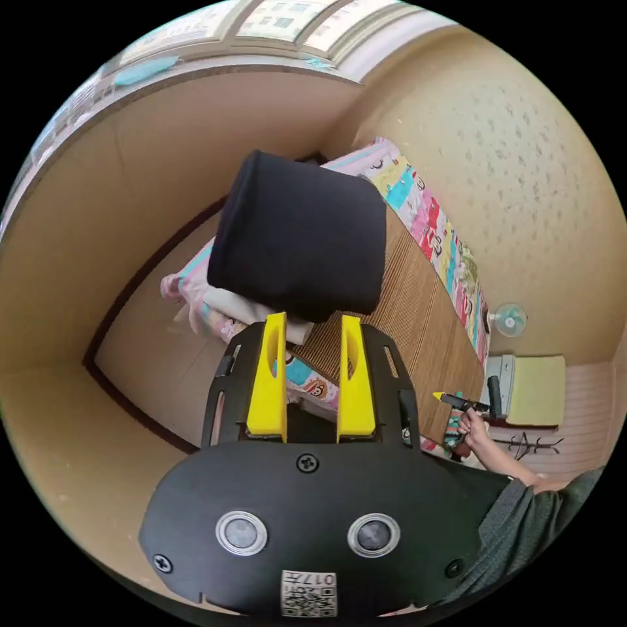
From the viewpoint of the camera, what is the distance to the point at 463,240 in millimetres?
1179

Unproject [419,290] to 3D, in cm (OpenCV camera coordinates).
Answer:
(48.9, -14.4, 78.9)

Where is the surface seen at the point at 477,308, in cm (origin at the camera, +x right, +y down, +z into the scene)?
(144.0, -10.8, 126.9)

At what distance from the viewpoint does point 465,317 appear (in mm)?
1093

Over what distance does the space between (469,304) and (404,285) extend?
94.0 centimetres

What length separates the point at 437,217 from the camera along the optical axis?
40.14 inches

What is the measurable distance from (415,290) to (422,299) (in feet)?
0.235

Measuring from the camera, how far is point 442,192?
0.999 meters

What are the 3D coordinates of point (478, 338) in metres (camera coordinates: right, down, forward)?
(1.400, 0.156, 1.223)

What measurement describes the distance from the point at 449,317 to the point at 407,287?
475 mm

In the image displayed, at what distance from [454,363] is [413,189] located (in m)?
1.143

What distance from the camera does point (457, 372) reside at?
0.984 m

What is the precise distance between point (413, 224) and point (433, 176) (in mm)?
654

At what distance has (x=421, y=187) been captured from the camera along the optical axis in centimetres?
98.5

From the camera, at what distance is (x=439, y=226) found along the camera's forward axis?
1007 millimetres

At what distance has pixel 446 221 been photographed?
3.626ft

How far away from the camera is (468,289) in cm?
113.7

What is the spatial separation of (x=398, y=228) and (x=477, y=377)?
141.8cm
